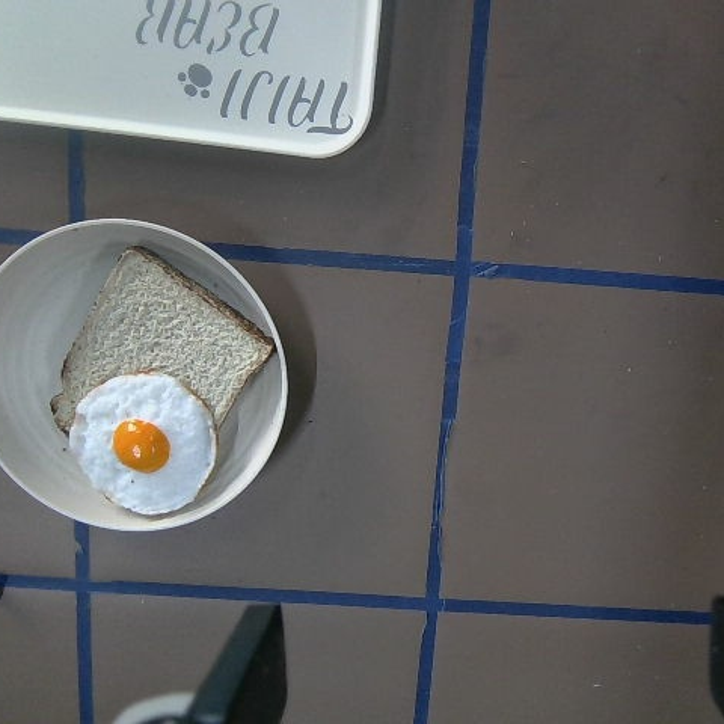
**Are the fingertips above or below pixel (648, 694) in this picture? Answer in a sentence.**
The fingertips appear above pixel (648, 694) in the picture.

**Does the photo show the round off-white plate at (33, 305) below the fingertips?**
No.

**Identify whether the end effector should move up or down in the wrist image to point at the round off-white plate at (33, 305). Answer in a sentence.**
The answer is up.

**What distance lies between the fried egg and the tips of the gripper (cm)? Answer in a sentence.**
It's 33.9 cm.

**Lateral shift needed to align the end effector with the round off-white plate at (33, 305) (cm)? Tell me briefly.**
Close to 26.9 cm left.

